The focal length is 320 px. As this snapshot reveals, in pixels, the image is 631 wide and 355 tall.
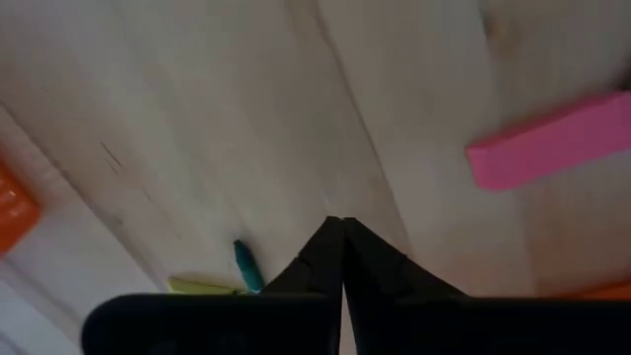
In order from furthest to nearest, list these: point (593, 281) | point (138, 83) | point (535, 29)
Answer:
point (593, 281)
point (138, 83)
point (535, 29)

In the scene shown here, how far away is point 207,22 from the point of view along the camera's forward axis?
0.11 metres

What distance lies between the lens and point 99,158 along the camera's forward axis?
143 mm

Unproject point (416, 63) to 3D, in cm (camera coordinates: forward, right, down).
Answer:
(11.4, 3.5, -4.2)

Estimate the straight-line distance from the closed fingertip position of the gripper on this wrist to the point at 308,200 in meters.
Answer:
0.04

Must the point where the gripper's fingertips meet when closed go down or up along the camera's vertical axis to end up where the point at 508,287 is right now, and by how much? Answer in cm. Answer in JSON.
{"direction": "down", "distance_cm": 3.3}

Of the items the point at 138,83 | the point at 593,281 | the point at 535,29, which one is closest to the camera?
the point at 535,29

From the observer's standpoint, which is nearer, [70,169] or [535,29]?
[535,29]

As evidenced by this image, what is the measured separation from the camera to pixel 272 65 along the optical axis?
119 mm

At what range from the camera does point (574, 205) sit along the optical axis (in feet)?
0.43

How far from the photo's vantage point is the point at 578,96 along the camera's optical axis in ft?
0.37

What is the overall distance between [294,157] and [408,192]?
51 mm

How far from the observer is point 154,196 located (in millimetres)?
150

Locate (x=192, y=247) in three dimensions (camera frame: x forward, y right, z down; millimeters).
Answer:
(161, -63, 34)

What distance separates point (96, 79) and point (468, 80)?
14.4cm

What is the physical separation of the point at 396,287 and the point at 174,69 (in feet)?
0.37

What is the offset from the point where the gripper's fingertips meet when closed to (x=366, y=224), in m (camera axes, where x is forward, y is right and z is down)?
(0.035, 0.012, 0.001)

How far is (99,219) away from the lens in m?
0.16

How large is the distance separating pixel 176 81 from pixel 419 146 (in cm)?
9.9

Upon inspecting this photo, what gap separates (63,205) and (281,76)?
130 millimetres

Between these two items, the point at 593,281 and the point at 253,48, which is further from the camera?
the point at 593,281

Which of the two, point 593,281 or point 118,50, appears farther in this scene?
point 593,281

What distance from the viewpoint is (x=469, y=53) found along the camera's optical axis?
0.11 meters

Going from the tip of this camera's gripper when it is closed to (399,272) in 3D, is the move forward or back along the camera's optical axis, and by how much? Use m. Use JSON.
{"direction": "back", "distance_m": 0.042}

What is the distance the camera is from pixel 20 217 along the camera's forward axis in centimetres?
15.0

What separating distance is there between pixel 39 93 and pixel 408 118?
0.499 feet

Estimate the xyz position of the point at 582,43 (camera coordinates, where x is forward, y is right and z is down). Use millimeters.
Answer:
(106, 89, -46)
